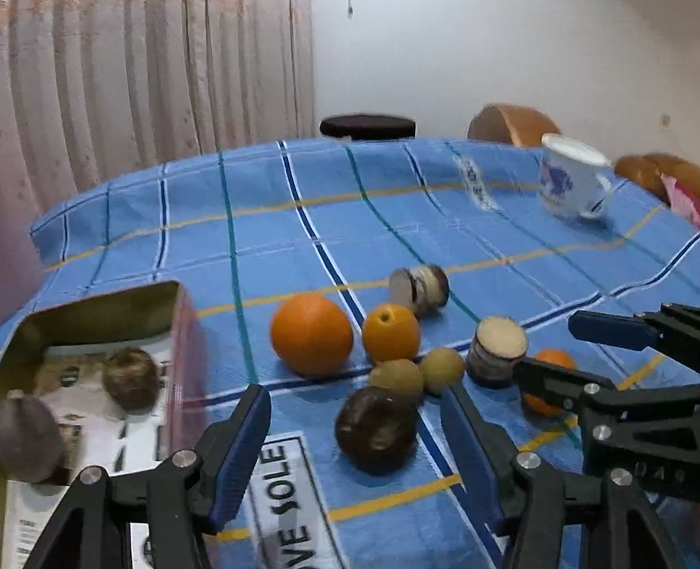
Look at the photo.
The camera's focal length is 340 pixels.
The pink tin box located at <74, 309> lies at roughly 17.9 cm from the camera.
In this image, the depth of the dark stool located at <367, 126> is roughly 192.3 cm.
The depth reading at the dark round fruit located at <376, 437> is 13.7 cm.
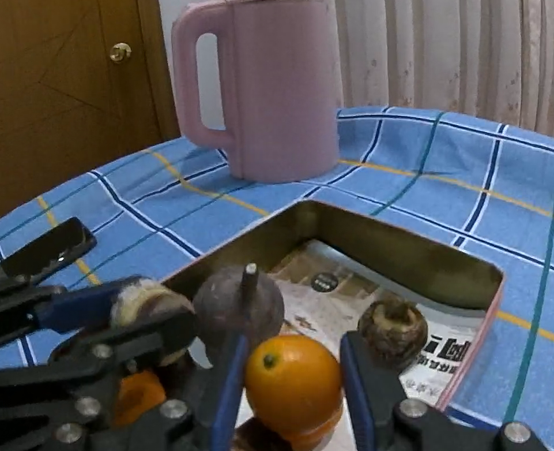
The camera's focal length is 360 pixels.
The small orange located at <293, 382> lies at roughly 9.7 cm from the camera.
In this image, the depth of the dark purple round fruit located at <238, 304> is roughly 16.7 cm.
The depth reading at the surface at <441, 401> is 10.4 cm.
